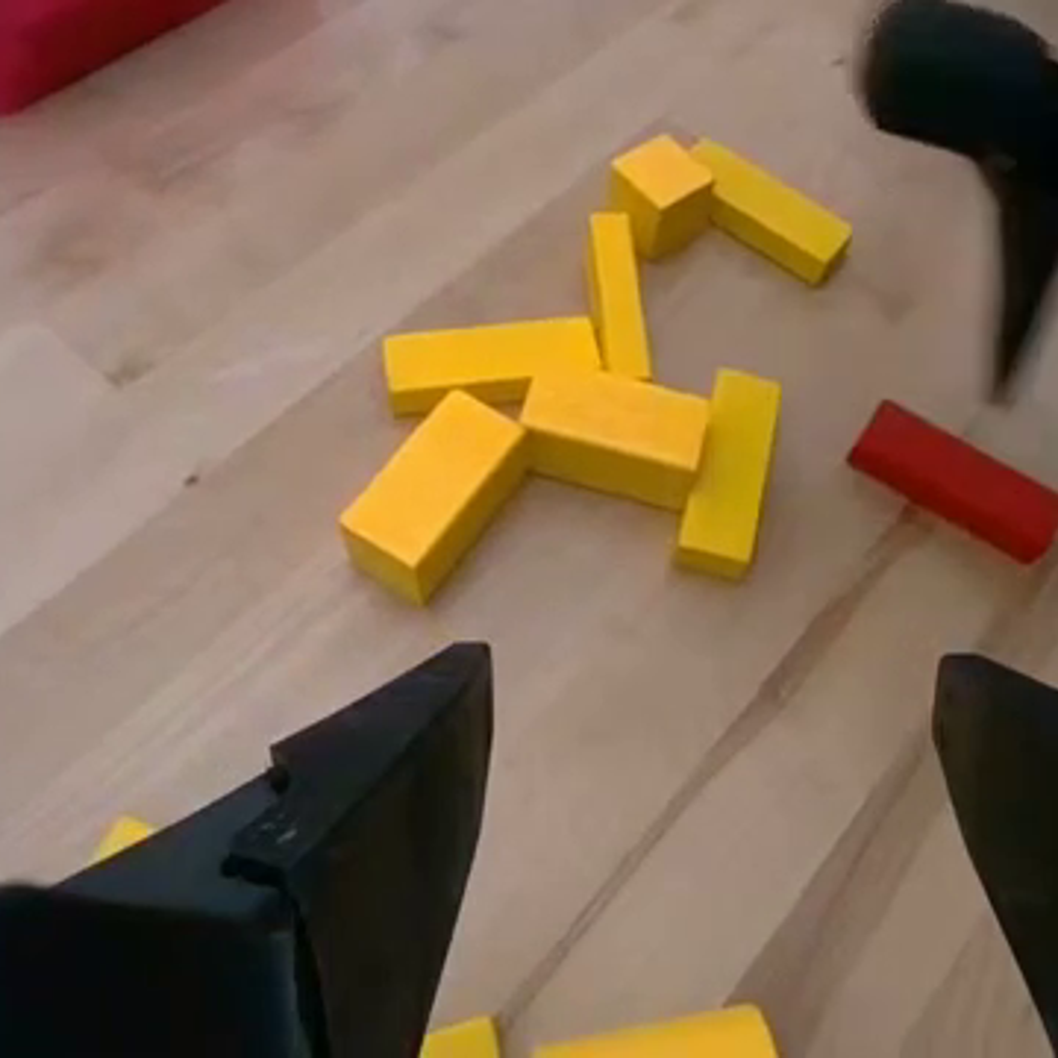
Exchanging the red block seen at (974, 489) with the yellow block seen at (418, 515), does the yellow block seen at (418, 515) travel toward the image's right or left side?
right
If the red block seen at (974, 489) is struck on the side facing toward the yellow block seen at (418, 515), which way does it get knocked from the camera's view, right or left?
right
